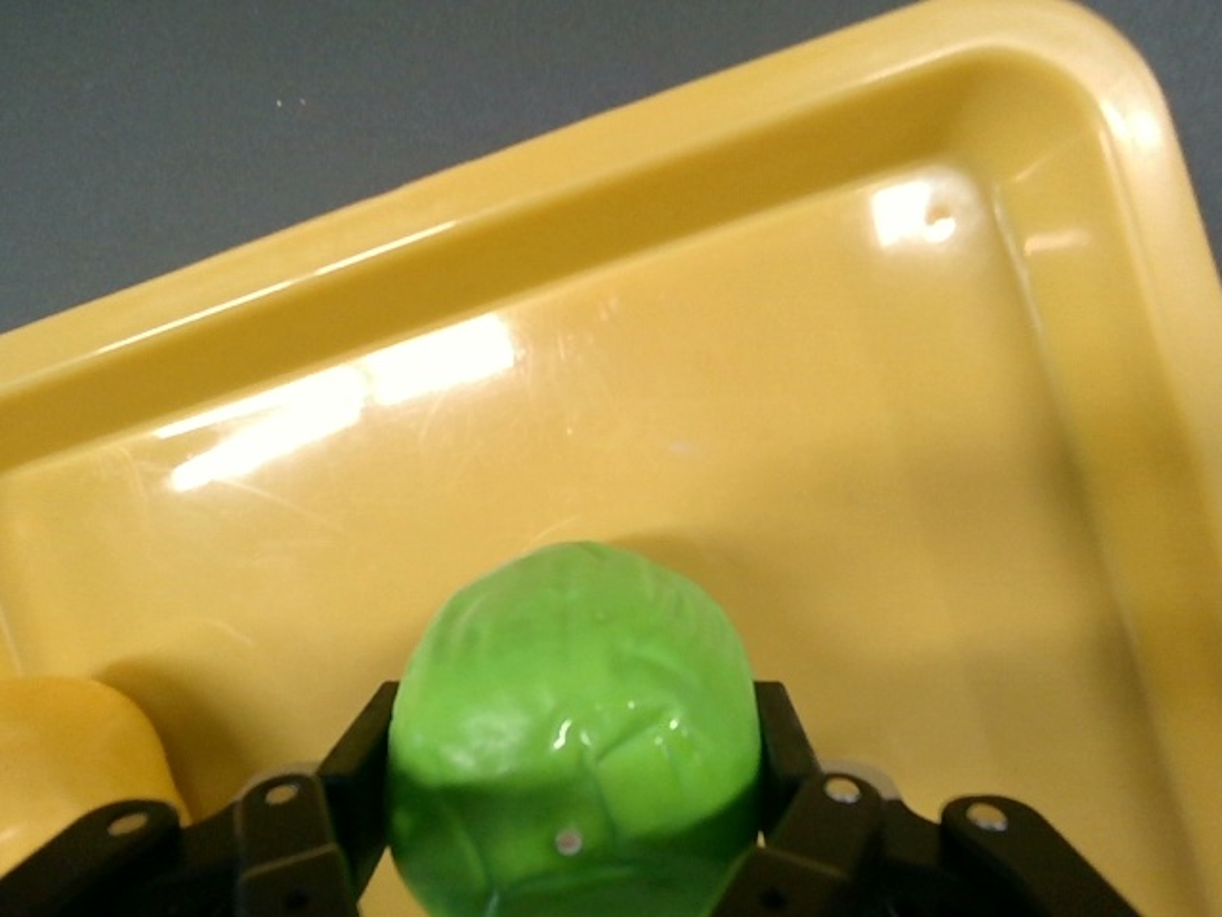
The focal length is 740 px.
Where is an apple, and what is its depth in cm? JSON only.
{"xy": [569, 713], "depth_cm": 11.0}
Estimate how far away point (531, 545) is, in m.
0.187
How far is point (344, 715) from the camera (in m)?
0.192
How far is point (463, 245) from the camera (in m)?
0.166
